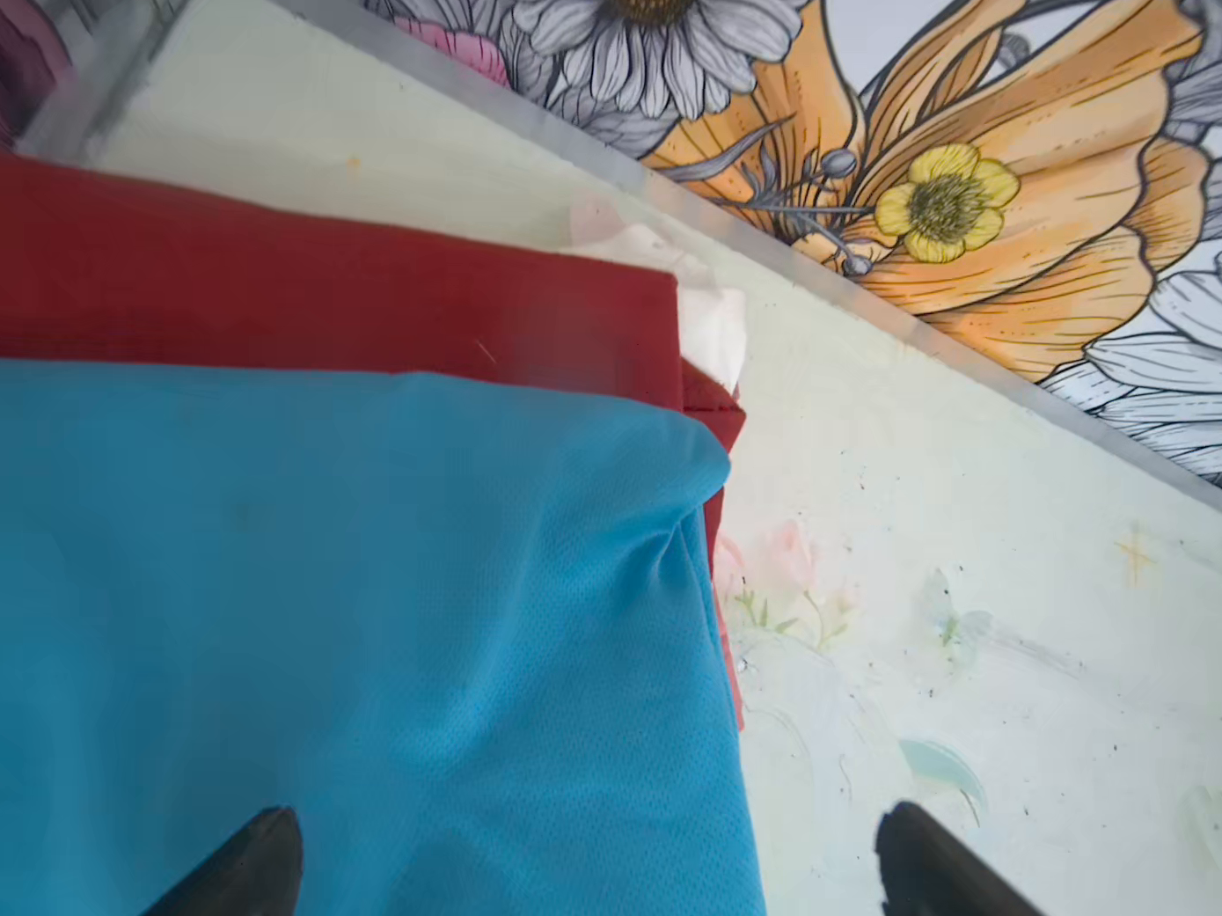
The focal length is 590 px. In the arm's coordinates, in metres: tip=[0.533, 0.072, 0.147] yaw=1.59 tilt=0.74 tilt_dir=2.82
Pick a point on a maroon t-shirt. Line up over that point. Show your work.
Maroon t-shirt: pixel (281, 282)
Going straight down, the gripper lands at: (522, 781)
Gap right in the image ≈ -0.068 m
Gap up in the image ≈ 0.123 m
Image right, in the arm's axes = (cos(yaw), sin(yaw)) = (cos(1.59), sin(1.59)) = (-0.019, 1.000)
Image up, in the arm's axes = (-sin(yaw), cos(yaw)) = (-1.000, -0.019)
Move = gap right * image right + gap up * image up = -0.068 * (-0.019, 1.000) + 0.123 * (-1.000, -0.019) = (-0.122, -0.070) m
New position = tip + move = (0.533, 0.072) + (-0.122, -0.070) = (0.411, 0.002) m
Distance to move = sqrt((-0.122)^2 + (-0.070)^2) = 0.141 m
Lined up to begin with (within 0.02 m)? 0.141 >= 0.02, so no
